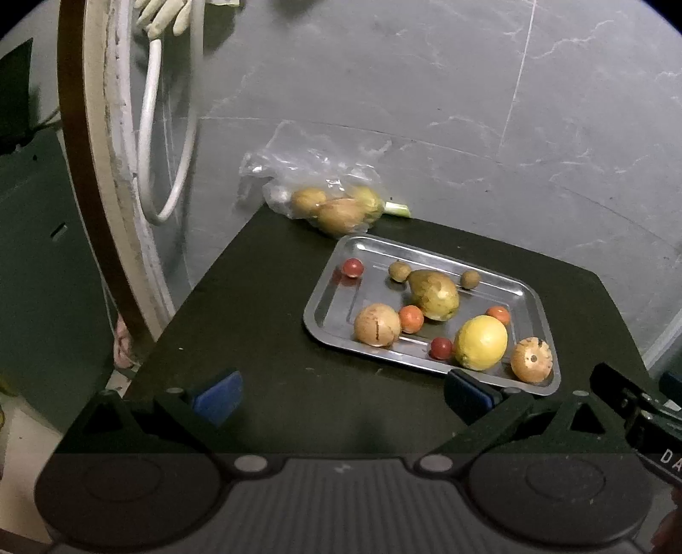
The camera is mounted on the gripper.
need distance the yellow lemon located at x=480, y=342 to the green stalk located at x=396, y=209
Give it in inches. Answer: About 13 in
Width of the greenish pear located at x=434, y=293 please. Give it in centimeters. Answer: About 6 cm
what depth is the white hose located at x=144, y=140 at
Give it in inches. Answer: About 13 in
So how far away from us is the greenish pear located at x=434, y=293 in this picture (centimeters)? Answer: About 35 cm
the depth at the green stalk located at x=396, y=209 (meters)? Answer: About 0.54 m
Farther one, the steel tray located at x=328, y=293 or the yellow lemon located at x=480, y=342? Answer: The steel tray
